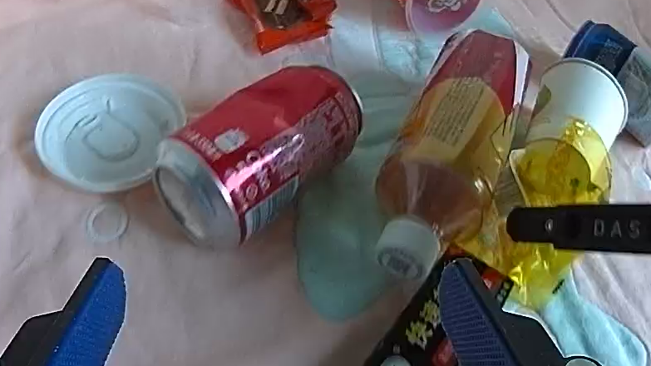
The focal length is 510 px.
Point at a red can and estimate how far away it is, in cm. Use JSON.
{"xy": [225, 175], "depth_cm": 23.0}
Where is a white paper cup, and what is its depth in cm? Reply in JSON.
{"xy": [576, 88], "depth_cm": 30.6}
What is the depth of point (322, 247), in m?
0.275
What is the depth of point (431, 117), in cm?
26.9
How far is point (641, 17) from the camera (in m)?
0.479
